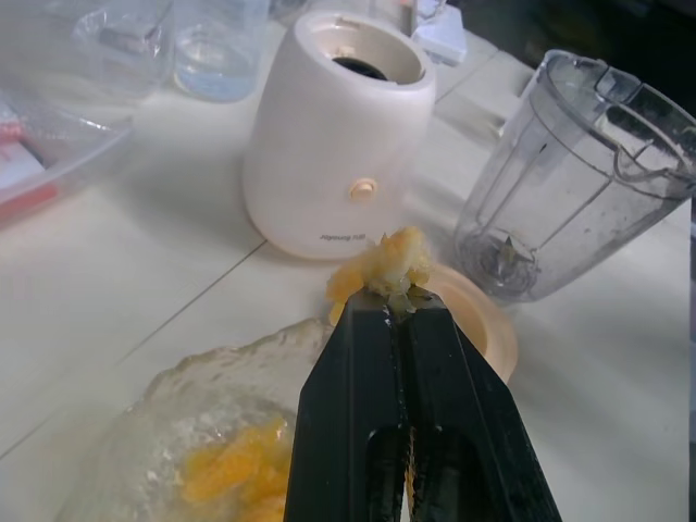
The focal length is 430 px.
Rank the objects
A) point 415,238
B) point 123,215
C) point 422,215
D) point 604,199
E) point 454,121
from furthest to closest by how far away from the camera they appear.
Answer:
1. point 454,121
2. point 422,215
3. point 123,215
4. point 604,199
5. point 415,238

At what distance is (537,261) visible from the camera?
318mm

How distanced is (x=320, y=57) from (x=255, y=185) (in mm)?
105

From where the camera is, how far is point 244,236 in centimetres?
34.1

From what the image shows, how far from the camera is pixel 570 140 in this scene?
0.25 metres

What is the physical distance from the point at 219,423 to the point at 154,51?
35.1 cm

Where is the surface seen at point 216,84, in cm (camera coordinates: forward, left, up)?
(42.1, 12.3, 17.5)

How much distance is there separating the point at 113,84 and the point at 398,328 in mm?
397

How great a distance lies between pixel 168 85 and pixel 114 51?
0.06 metres

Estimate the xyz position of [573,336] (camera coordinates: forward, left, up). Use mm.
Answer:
(374, -203, -65)

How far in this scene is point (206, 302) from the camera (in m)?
0.30

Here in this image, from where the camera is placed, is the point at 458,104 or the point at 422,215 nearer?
the point at 422,215

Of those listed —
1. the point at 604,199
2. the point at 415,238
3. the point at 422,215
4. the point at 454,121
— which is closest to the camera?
the point at 415,238

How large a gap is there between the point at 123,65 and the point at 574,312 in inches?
18.15

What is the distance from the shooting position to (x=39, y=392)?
23.1cm

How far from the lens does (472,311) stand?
333mm

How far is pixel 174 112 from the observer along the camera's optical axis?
397 millimetres

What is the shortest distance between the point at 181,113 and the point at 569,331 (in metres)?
0.40

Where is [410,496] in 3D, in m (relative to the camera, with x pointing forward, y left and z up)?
(0.064, -0.010, -0.035)

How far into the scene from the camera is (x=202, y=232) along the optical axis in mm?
333

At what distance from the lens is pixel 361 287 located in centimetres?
9.9

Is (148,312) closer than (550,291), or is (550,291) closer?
(148,312)

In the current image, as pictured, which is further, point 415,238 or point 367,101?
point 367,101
